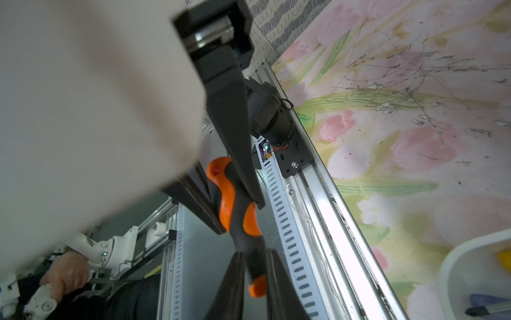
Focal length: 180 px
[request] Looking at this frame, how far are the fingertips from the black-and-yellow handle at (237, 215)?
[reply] Straight-line range from the fingertips to the black-and-yellow handle at (237, 215): 0.023 m.
